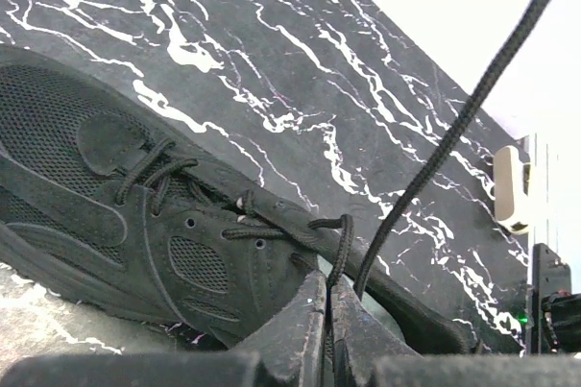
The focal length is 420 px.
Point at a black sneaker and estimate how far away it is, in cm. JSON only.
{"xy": [100, 202], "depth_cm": 17.0}
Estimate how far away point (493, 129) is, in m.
0.543
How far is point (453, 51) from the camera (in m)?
0.519
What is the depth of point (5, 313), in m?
0.192
